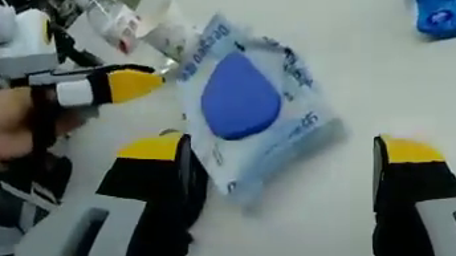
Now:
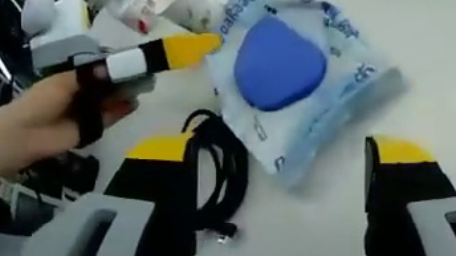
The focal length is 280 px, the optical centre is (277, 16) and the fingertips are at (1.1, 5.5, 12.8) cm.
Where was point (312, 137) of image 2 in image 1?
[262, 168]
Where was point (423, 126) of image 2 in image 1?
[356, 172]
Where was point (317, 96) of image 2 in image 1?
[270, 132]
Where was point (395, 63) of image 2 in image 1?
[338, 114]
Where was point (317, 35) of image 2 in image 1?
[276, 77]
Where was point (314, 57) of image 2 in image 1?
[271, 97]
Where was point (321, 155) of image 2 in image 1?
[270, 184]
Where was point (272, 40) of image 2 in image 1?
[237, 75]
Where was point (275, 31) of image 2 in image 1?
[240, 67]
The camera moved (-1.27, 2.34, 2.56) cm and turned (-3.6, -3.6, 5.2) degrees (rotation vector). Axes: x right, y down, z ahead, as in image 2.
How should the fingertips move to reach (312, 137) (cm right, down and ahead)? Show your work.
Same point in image 1: (262, 168)
Lens distortion: too large to triangulate
Depth by eye ≈ 15.5 cm
Right of the camera ≈ 2.0 cm
Down from the camera ≈ 7.2 cm
From the fingertips = (right, down, depth) - fingertips = (2.0, 7.2, 15.5) - (1.1, 5.5, 12.8) = (0.9, 1.7, 2.7) cm
Would closing now pinch that exact spot? no
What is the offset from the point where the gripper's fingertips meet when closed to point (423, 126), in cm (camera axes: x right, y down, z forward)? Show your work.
Same point in image 1: (356, 172)
Lens distortion: too large to triangulate
Depth by eye ≈ 13.4 cm
Right of the camera ≈ 8.2 cm
Down from the camera ≈ 6.2 cm
From the fingertips = (right, down, depth) - fingertips = (8.2, 6.2, 13.4) - (1.1, 5.5, 12.8) = (7.1, 0.7, 0.6) cm
Would closing now pinch that exact spot? no
